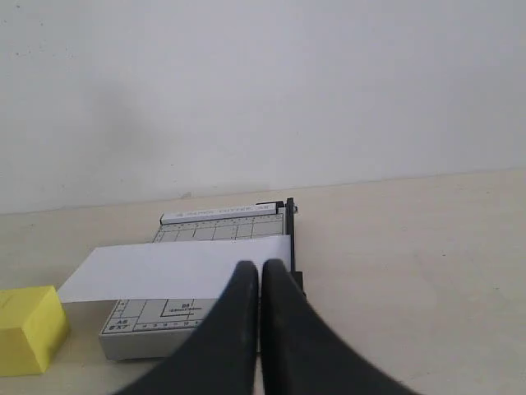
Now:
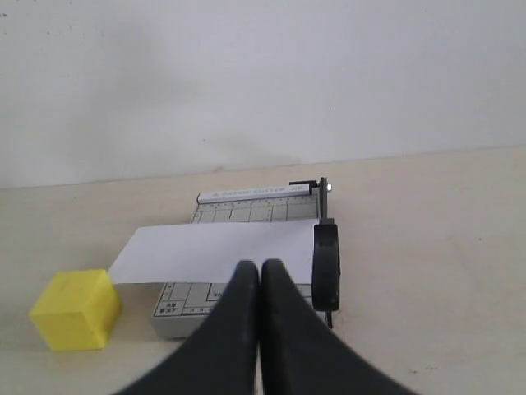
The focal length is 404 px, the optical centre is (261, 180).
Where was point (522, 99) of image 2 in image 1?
[479, 127]
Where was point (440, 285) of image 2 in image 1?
[406, 299]
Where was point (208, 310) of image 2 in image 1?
[162, 325]
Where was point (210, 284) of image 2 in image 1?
[167, 300]
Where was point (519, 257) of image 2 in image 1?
[482, 272]
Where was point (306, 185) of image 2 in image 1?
[273, 205]
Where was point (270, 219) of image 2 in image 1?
[235, 237]
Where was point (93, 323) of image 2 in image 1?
[34, 342]
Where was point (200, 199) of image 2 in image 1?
[164, 219]
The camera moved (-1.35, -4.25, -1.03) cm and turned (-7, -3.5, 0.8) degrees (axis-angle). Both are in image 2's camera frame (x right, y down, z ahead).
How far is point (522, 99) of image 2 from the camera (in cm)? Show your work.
Same point in image 1: (479, 127)
Lens distortion: small
Without the rotation = (479, 127) rotated by (7, 3.5, -0.8) degrees = (517, 69)
Disparity in y = 69 - 99 = -30 px
Pixels from centre = 69 - 180 = -111 px
Depth = (focal length × move down - pixels from centre × move ahead) / disparity = (404 × (-4.25) - (-111) × (-1.03)) / (-30) = (-1717 - 114.33) / (-30) = -1831.33 / (-30) = 61.0 cm
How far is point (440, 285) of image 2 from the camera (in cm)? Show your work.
Same point in image 1: (406, 299)
Lens distortion: small
Without the rotation = (406, 299) rotated by (7, 3.5, -0.8) degrees = (431, 247)
Disparity in y = 247 - 285 = -38 px
Pixels from centre = 247 - 180 = 67 px
Depth = (focal length × move down - pixels from centre × move ahead) / disparity = (404 × (-4.25) - 67 × (-1.03)) / (-38) = (-1717 - (-69.01)) / (-38) = -1647.99 / (-38) = 43.4 cm
